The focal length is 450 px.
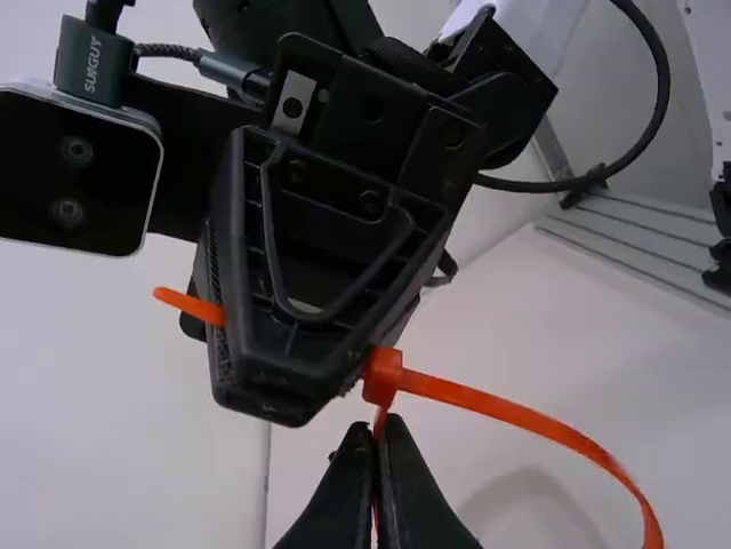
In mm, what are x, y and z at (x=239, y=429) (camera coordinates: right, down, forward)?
(-251, 278, 821)

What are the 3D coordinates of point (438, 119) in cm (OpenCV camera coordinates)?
(1.8, -4.5, 12.7)

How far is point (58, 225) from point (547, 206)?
90.9cm

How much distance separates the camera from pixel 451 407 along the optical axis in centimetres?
65.1

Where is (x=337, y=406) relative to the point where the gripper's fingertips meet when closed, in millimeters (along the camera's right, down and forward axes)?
(-71, 203, 735)

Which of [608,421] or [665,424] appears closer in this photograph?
[665,424]

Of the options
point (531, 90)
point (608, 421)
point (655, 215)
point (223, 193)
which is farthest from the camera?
point (655, 215)

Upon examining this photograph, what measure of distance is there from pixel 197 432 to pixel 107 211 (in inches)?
26.11

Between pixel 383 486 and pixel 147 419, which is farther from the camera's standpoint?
pixel 147 419

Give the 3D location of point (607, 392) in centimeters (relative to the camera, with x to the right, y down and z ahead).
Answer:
(27.3, 13.4, 52.1)

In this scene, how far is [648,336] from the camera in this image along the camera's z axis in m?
0.55

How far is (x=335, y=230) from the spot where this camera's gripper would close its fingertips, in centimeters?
5.6

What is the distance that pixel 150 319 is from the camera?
2.618 ft

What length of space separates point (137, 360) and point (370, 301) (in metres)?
0.72

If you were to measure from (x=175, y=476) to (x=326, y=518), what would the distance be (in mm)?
655

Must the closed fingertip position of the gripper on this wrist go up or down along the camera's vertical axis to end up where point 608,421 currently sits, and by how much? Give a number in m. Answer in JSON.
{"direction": "down", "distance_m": 0.124}

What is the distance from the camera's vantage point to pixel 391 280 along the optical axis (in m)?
0.10

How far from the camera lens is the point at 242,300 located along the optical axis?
0.239ft

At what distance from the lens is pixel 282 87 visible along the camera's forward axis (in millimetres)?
134

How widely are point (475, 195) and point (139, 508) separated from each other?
767 mm

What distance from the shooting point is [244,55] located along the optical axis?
7.45 inches

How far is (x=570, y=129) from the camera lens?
0.88 m

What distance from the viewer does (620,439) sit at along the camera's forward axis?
467 millimetres

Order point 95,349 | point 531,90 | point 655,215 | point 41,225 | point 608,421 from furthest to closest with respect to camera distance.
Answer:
point 655,215, point 95,349, point 608,421, point 531,90, point 41,225

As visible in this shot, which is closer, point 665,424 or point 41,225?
point 41,225

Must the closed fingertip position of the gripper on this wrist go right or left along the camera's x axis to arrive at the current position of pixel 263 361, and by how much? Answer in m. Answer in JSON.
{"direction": "left", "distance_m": 0.017}

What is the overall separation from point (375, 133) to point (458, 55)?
0.12 m
